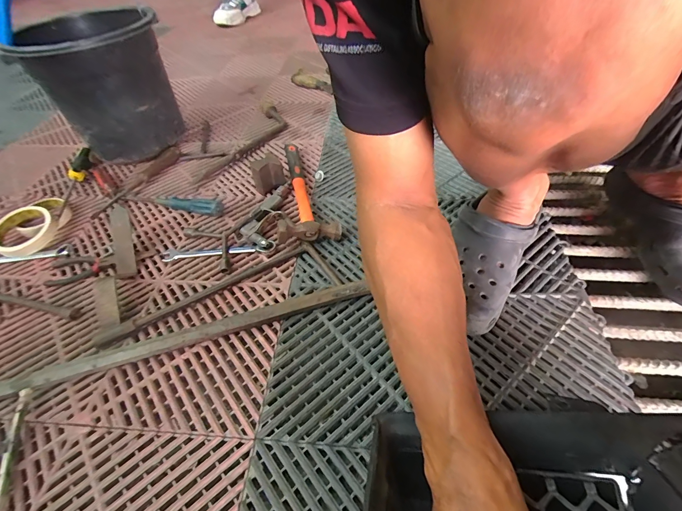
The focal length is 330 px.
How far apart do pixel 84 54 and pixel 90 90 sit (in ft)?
0.18

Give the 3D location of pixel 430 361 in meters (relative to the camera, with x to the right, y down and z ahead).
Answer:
(0.066, 0.079, 0.245)

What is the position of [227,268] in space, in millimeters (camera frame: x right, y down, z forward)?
(-170, 19, 496)

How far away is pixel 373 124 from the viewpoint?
0.766ft

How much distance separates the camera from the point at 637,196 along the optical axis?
0.49m

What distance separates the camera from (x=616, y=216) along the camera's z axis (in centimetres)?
65.8

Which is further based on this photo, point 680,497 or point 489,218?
point 489,218

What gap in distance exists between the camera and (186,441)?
1.149 feet

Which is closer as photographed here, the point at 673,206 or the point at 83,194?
the point at 673,206

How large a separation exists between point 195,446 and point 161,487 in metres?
0.04

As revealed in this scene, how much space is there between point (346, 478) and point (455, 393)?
16.8 centimetres

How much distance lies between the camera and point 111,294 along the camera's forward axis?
17.59 inches

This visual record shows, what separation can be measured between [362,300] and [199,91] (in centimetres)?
92.5

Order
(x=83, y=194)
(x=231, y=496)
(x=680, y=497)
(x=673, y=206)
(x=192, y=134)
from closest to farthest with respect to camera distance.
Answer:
(x=680, y=497) → (x=231, y=496) → (x=673, y=206) → (x=83, y=194) → (x=192, y=134)

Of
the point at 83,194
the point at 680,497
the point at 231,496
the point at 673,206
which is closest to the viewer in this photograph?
the point at 680,497

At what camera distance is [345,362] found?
0.40 m

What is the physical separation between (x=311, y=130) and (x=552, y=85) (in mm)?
704

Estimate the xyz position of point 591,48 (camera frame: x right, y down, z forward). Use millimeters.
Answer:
(84, -70, 111)

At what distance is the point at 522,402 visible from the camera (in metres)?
0.36

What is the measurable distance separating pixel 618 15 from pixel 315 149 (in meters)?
0.67

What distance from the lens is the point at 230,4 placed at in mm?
1450

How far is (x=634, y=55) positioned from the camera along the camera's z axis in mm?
110

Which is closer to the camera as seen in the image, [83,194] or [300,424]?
[300,424]
